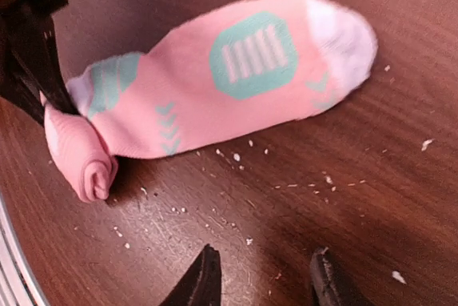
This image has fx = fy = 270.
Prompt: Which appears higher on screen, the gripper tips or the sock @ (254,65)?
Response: The sock @ (254,65).

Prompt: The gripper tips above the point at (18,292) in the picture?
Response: Yes.

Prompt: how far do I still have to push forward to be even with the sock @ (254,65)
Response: 8.7 centimetres.

